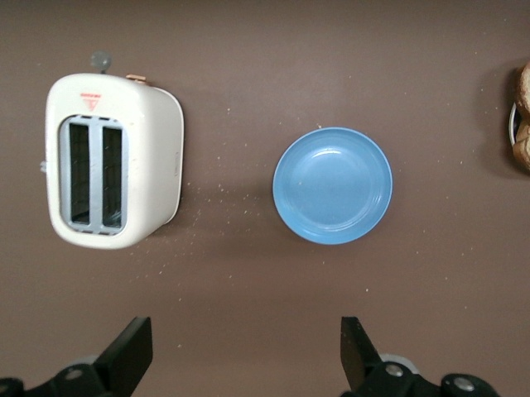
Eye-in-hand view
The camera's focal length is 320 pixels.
Which direction, right or left, would a camera pan that heads away from the white toaster? -> right
Is the white toaster closer to the image's right edge than to its left edge? -> no
